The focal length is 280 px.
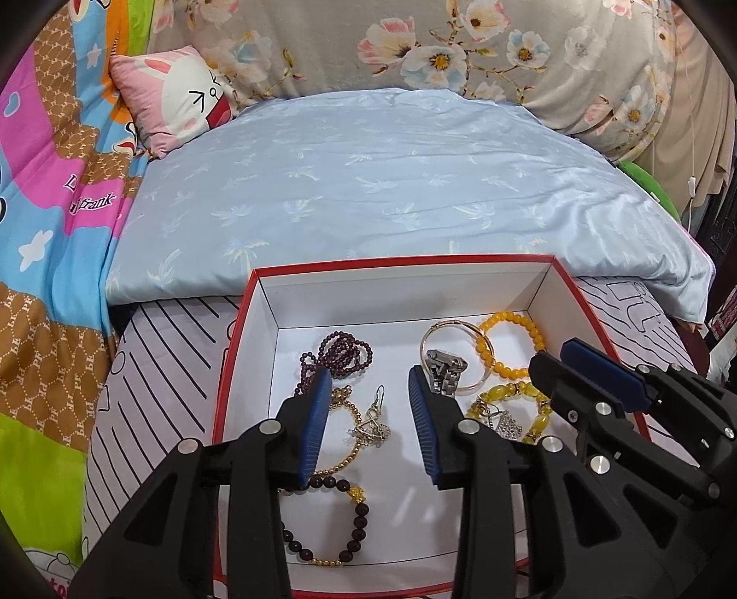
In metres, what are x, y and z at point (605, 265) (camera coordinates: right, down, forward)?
(0.279, -0.040, 0.245)

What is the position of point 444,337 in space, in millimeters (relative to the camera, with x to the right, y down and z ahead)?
(59, 30, 214)

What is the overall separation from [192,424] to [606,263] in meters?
0.44

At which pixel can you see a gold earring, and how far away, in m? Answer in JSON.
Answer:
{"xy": [371, 425], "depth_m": 0.169}

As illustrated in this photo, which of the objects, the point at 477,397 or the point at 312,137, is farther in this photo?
the point at 312,137

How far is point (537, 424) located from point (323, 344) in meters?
0.16

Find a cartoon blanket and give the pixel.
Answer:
[41, 207]

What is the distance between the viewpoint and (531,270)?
0.20 meters

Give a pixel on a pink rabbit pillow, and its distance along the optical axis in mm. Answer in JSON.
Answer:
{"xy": [177, 94], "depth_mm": 440}

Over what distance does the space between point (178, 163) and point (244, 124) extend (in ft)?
0.79

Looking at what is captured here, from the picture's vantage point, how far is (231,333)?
216mm

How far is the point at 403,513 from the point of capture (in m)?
0.13

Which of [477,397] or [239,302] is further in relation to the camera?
[239,302]

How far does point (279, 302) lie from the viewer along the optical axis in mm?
199

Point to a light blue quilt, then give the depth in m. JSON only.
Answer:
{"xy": [392, 184], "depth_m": 0.316}

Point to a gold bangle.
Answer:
[454,332]

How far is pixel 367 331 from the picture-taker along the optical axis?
0.22m

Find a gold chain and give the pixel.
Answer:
(352, 442)

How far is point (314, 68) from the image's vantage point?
65.6cm

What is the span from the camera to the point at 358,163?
360 mm

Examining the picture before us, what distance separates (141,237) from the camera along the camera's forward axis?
0.26 metres

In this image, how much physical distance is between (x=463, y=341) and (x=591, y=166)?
2.364 feet

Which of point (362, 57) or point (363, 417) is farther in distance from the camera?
point (362, 57)
